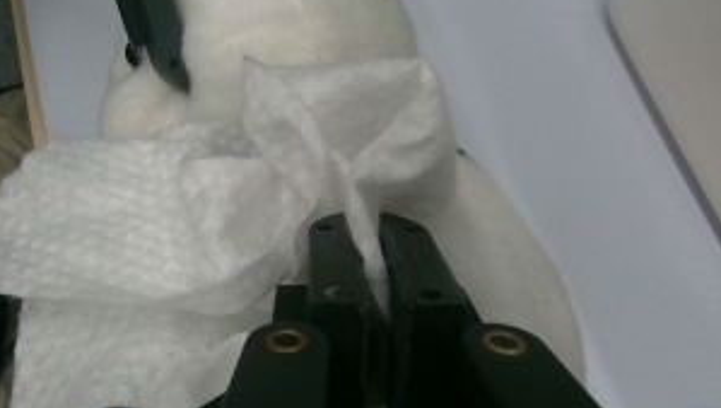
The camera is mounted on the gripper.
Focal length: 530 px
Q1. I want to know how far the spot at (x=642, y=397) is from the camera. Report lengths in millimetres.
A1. 244

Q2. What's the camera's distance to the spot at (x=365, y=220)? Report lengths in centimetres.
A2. 10.3

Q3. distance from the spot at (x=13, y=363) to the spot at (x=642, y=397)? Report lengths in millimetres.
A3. 372

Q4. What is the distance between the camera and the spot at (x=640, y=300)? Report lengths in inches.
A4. 10.3

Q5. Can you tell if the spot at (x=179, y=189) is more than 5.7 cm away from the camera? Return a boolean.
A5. true

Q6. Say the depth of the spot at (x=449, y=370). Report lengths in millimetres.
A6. 76

